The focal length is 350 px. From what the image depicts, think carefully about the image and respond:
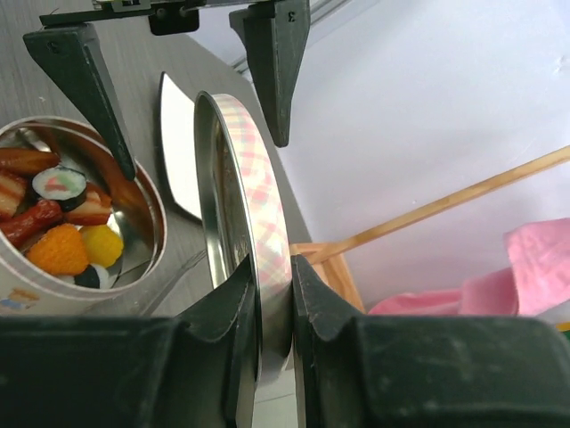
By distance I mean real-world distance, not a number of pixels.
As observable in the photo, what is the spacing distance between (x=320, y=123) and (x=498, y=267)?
1.564 feet

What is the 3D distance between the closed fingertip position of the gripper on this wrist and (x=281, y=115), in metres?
0.100

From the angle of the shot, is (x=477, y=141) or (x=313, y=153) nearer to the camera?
(x=477, y=141)

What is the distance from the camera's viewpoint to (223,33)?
77.2 centimetres

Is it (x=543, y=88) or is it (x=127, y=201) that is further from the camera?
(x=543, y=88)

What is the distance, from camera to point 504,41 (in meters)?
0.665

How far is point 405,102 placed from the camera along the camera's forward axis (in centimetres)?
73.9

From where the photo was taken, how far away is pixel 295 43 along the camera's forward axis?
19.3 centimetres

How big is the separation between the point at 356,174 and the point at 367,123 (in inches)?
4.50

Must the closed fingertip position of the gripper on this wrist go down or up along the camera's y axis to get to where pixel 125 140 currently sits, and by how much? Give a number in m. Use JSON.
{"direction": "up", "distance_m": 0.059}

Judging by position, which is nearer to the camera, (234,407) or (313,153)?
(234,407)

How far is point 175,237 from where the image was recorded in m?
0.403

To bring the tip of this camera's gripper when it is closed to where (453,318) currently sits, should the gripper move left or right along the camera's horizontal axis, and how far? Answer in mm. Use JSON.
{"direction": "right", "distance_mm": 19}

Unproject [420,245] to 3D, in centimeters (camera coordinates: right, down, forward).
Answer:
(28.8, 5.7, 71.5)

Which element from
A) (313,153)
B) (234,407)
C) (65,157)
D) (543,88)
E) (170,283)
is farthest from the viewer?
(313,153)

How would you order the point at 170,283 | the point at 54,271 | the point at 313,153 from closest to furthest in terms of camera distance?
the point at 54,271, the point at 170,283, the point at 313,153

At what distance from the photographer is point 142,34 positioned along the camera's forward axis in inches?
20.55

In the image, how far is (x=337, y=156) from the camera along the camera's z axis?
79.5cm

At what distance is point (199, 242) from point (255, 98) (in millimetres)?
543

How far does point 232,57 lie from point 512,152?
0.648 m

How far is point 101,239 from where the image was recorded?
0.267 m

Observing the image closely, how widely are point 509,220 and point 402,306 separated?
258 millimetres

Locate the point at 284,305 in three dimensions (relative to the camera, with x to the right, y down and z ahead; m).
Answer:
(0.001, 0.027, 0.107)

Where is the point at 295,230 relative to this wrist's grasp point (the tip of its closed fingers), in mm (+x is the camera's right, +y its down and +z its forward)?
(33, 8, 580)

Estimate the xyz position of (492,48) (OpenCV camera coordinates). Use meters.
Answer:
(0.412, -0.329, 0.673)

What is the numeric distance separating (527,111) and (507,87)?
0.058m

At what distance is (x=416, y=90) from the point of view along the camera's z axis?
2.398 feet
